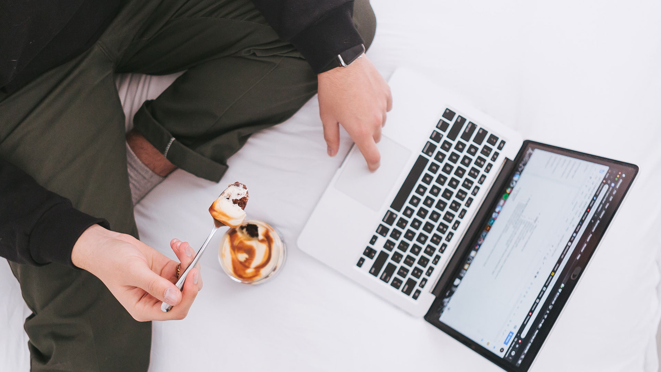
Distance of the rolled pant cuff at [176, 147] from the lens?
Options: 42.2 cm | 65.1 cm | 27.3 cm | 17.7 cm
-> 65.1 cm
For this image, determine the depth of the laptop keyboard.
Options: 33.2 cm | 64.6 cm
-> 64.6 cm
Which is more close to camera, the point at [514, 65] or the point at [474, 301]?
Options: the point at [474, 301] | the point at [514, 65]
-> the point at [474, 301]
Where along the depth axis is the clear plastic cup, counting from the camera?
Options: 67.9 cm | 16.9 cm | 33.9 cm | 136.2 cm
-> 67.9 cm
Where along the depth axis is the laptop at [467, 222], counting from the camera?
Options: 102.5 cm | 64.3 cm
-> 64.3 cm
distance camera the point at [486, 200]
Options: 478.3 cm | 63.2 cm | 243.7 cm | 124.1 cm
-> 63.2 cm
How far back from the lens is the point at [570, 224]?
Options: 56.8 cm | 30.7 cm
-> 56.8 cm
